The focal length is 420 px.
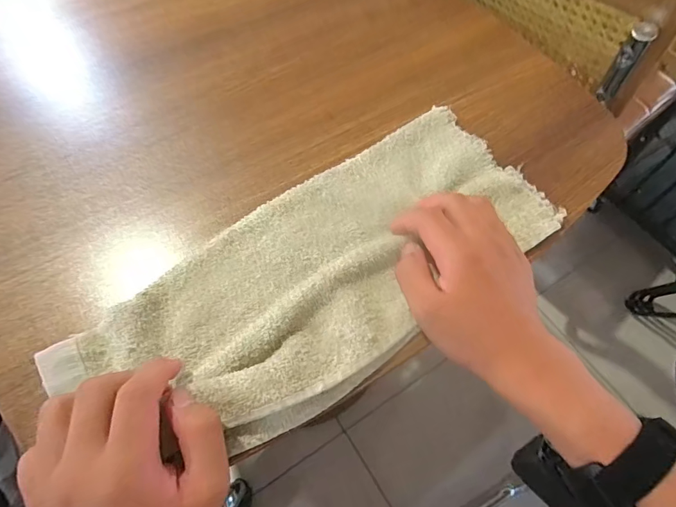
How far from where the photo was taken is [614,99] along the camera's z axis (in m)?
0.524

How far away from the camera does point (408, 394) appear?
96.5cm

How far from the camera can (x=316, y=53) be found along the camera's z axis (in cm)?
45.1

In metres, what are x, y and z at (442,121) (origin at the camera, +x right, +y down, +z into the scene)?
(0.100, -0.126, 0.398)

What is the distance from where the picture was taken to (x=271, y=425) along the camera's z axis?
0.257m

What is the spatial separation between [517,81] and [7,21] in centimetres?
56.7

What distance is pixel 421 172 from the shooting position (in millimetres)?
363

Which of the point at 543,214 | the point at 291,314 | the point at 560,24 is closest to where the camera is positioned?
the point at 291,314

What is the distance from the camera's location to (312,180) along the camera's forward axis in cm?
35.0

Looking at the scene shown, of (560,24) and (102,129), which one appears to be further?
(560,24)

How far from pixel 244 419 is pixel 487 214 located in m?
0.212

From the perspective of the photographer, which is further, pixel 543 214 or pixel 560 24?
pixel 560 24

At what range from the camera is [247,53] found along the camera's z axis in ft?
1.447

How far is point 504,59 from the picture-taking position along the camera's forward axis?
0.461 meters

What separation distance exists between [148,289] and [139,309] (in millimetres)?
17

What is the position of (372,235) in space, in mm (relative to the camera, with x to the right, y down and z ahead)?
(27, -14, 331)

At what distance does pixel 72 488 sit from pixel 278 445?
801 mm

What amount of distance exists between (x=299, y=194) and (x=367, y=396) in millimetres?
753

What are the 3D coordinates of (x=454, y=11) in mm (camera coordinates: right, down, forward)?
(144, -298, 514)

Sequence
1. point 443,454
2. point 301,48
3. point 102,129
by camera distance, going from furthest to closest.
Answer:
point 443,454 > point 301,48 > point 102,129

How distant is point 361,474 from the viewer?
36.67 inches

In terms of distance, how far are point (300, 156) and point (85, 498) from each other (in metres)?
0.282

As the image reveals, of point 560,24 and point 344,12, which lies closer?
point 344,12
